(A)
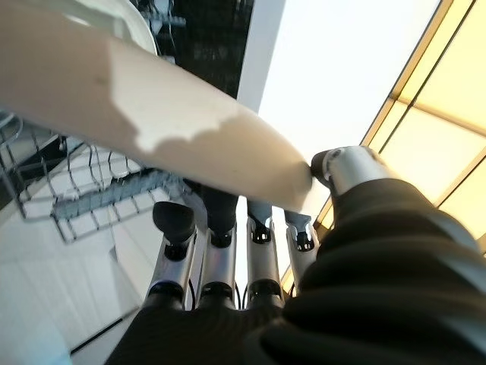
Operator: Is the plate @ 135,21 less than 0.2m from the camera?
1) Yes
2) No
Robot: 2
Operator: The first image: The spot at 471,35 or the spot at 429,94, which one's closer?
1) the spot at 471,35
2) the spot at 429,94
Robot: 1
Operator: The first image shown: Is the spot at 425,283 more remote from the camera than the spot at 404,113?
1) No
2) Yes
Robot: 1
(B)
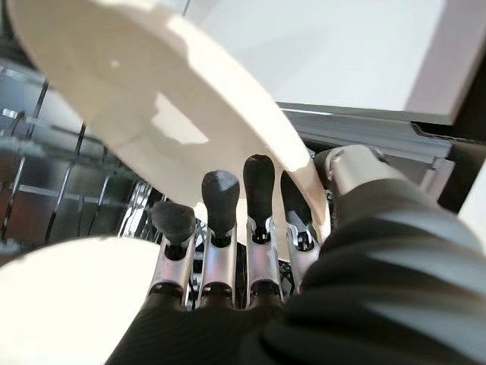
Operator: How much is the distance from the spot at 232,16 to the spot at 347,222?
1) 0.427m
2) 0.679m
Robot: 1
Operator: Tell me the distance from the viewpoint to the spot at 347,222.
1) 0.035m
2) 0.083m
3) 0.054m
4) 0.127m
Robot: 3
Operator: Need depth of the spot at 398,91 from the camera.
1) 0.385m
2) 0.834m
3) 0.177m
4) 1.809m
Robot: 3
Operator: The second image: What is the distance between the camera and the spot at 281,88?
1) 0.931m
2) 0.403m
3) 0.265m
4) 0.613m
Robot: 3
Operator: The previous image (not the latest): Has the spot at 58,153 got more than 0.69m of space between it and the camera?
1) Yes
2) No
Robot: 2
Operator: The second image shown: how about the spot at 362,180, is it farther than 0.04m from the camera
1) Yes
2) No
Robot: 1
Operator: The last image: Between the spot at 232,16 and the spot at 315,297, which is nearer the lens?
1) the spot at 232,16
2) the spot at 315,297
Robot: 2
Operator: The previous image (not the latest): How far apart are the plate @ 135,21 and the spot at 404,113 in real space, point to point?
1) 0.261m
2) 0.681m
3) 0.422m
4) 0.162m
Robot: 2
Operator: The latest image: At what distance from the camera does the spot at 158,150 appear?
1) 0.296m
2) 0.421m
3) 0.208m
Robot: 3
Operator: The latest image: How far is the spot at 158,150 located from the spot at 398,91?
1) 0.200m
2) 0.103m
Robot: 1
